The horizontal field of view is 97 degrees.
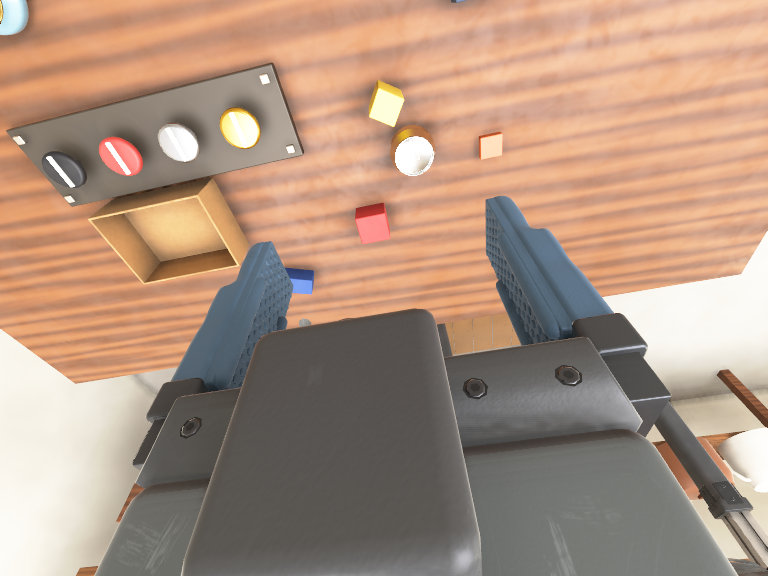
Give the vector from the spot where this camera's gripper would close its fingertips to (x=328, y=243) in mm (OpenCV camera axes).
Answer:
(-85, -50, 370)

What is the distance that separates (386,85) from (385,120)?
4.5 centimetres

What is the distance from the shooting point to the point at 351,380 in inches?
1.89

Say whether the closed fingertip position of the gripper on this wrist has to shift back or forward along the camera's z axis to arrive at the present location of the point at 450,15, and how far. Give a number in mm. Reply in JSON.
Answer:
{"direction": "forward", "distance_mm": 197}

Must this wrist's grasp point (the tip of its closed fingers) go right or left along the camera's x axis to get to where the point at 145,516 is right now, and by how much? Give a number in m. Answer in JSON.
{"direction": "left", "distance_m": 0.041}

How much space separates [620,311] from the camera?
1.726 m

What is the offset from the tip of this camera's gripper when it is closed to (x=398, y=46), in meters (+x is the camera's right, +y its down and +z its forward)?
(0.017, -0.243, 0.213)

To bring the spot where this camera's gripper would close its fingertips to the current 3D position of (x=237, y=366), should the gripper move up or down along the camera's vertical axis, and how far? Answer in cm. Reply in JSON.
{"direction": "down", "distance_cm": 4.4}

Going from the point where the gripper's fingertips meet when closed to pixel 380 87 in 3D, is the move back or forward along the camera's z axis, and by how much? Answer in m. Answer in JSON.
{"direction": "forward", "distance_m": 0.199}

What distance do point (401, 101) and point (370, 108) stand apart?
36 millimetres

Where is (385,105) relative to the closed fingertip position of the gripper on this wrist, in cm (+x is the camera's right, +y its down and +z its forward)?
(0.3, -17.5, 20.4)

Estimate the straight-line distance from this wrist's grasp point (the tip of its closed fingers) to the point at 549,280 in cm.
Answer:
7.8

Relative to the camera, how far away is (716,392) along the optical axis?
2254mm

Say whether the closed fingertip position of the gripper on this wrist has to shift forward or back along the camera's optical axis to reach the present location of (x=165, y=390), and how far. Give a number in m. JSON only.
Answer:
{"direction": "back", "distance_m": 0.063}

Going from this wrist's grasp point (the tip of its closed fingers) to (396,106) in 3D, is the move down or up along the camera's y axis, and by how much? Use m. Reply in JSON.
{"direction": "up", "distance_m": 0.174}

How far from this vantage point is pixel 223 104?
0.389m

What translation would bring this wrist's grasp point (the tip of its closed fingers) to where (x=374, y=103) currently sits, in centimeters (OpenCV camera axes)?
(-0.9, -17.6, 20.3)

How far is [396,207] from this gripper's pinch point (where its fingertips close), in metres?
0.349

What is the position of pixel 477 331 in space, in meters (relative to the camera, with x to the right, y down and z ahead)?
(0.433, 0.201, 1.573)

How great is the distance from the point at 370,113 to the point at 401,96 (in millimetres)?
37
